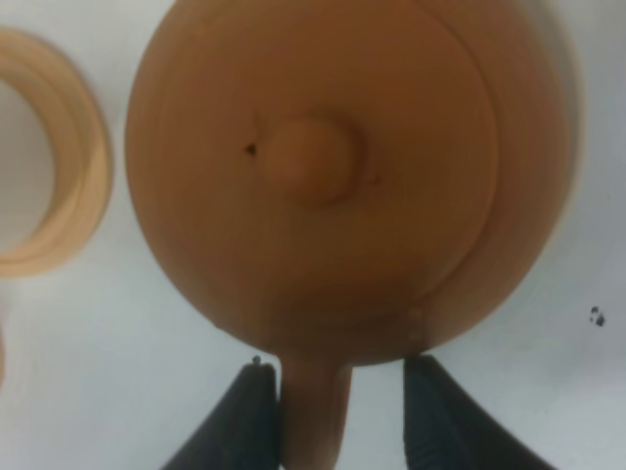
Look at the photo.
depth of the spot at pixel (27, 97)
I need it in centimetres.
About 15.7cm.
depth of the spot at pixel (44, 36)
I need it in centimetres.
About 16.2cm.
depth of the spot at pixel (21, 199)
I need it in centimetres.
About 14.9cm.
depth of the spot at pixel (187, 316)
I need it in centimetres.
About 17.3cm.
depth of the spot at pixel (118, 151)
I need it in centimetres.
About 16.3cm.
